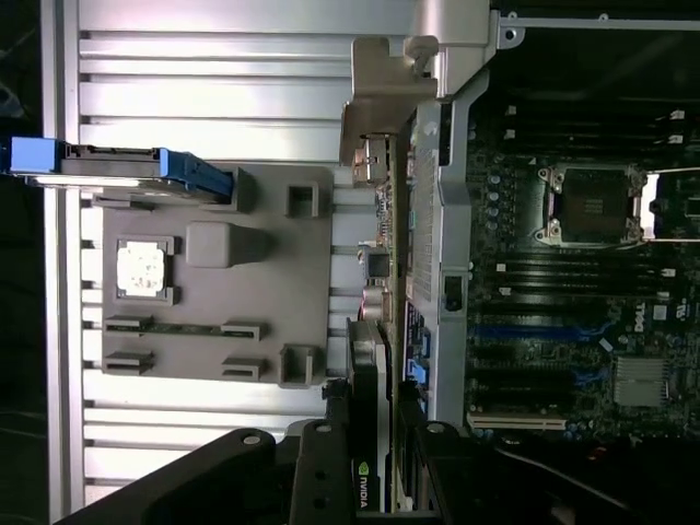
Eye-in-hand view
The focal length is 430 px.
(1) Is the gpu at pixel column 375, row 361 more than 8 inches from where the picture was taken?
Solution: No
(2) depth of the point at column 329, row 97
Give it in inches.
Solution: 16.0
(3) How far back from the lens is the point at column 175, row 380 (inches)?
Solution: 16.9
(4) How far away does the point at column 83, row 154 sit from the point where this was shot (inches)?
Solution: 10.2
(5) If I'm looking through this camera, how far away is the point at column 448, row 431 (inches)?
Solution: 4.3
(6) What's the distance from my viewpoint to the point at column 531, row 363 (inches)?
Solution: 15.7
